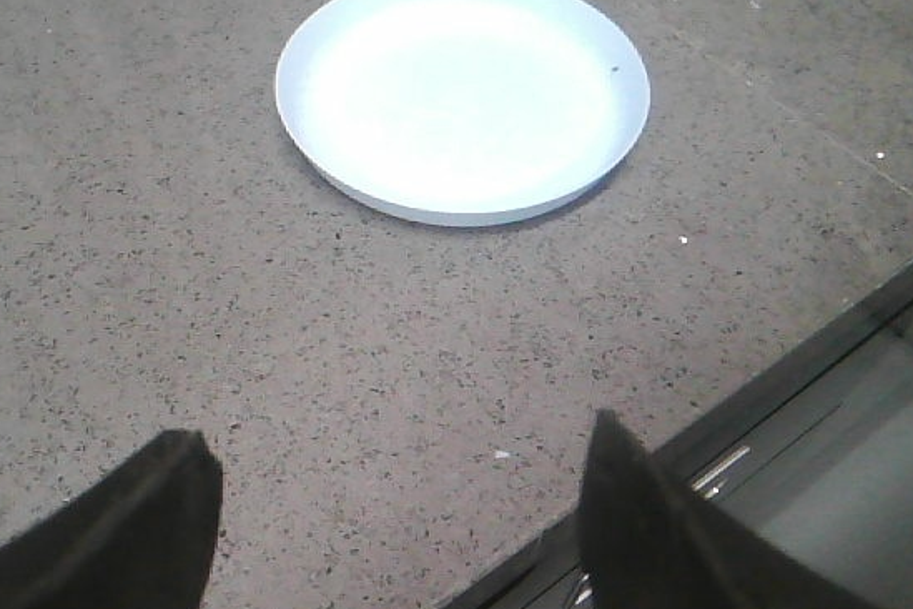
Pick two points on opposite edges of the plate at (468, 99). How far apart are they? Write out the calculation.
Real size ≈ 18.2 cm
Edge pixels: (276, 98), (649, 98)
Size in the image = 649 - 276 = 373 px
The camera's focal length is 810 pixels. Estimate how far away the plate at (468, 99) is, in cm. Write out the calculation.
Distance = focal length * real size / size in the image = 810 * 18.2 / 373 = 39.5 cm
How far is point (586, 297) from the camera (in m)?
0.350
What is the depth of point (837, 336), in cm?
35.7
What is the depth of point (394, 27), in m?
0.451
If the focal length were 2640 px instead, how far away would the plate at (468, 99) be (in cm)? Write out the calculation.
Distance = focal length * real size / size in the image = 2640 * 18.2 / 373 = 128.8 cm
